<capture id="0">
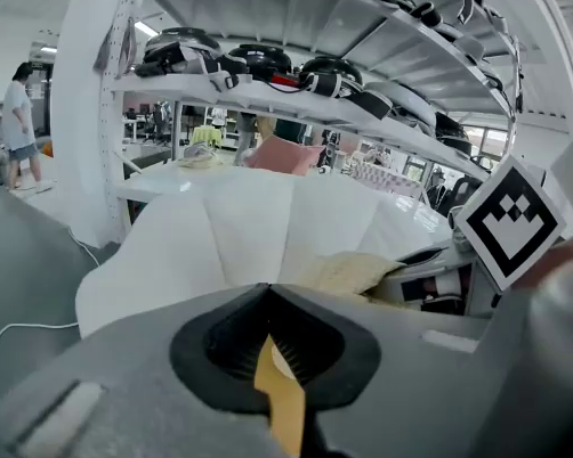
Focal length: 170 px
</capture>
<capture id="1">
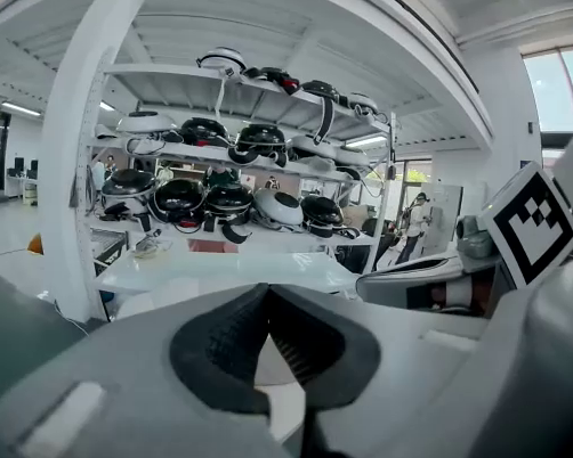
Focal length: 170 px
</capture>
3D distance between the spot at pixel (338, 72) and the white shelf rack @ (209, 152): 2.038 metres
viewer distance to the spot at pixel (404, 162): 4.162 metres
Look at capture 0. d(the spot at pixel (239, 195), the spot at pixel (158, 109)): 5.199 metres
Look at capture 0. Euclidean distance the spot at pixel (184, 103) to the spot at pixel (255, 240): 1.031 metres
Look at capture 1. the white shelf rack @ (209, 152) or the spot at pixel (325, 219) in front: the white shelf rack @ (209, 152)
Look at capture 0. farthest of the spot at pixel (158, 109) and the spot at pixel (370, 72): the spot at pixel (158, 109)
